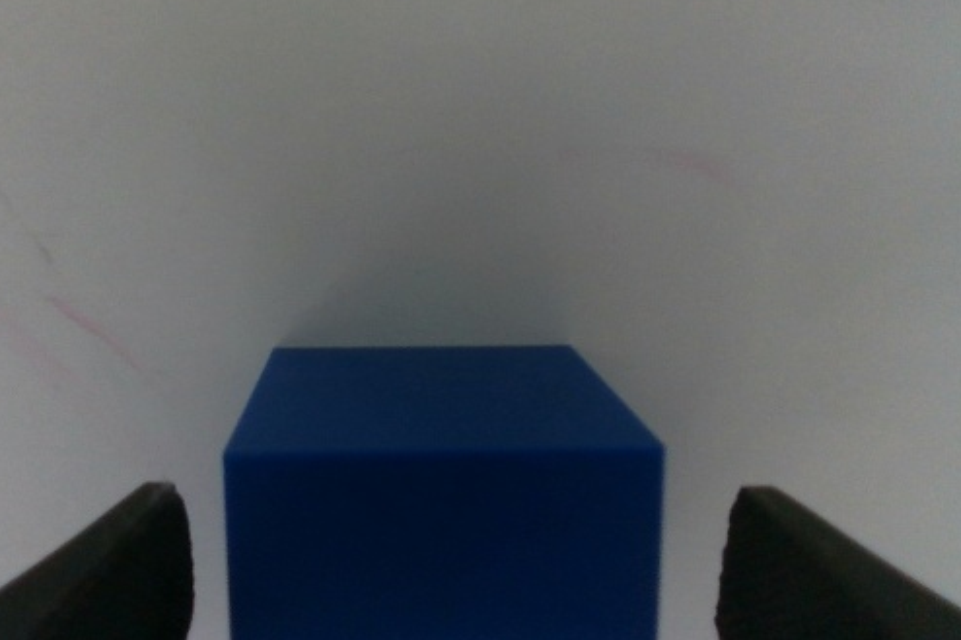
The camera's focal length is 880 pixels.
Query: Check the distance from my fingertips to the blue cube located at (442, 498). Answer in centimeters. Roughly is fine.
Result: 2 centimetres
